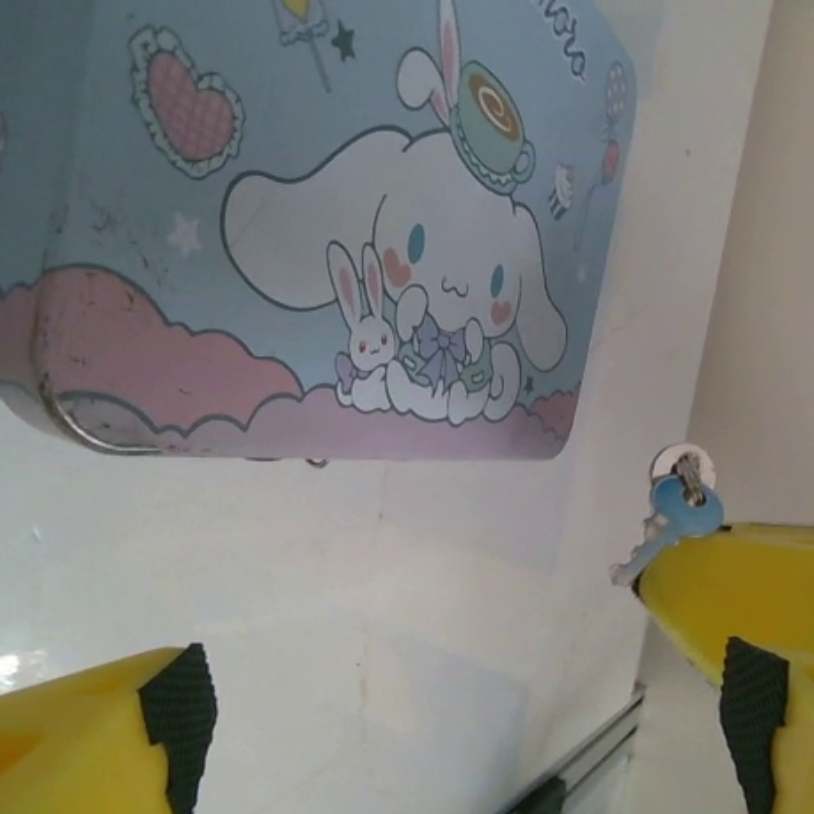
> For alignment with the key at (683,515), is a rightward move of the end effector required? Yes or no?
yes
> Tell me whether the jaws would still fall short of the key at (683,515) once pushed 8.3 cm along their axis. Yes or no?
no
